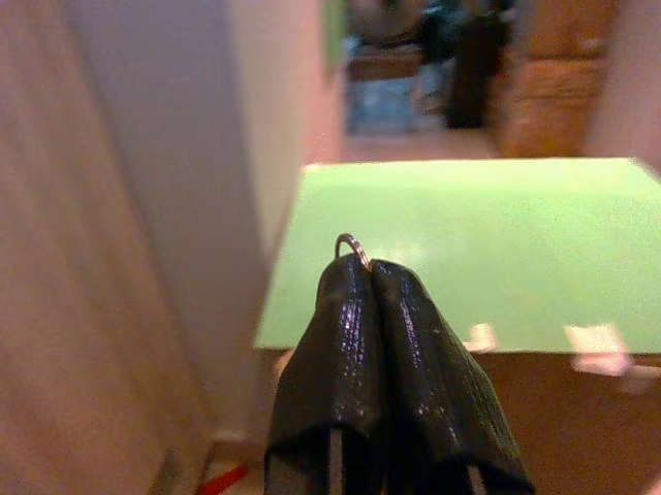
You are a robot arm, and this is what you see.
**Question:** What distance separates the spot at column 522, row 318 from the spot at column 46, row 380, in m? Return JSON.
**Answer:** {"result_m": 0.467}

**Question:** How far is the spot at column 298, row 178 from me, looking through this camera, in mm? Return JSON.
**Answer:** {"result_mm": 715}

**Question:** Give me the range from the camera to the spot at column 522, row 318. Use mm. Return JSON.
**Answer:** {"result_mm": 447}

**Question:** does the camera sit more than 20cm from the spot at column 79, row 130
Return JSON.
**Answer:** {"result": true}

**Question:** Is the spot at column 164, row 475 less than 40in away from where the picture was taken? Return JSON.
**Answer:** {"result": true}

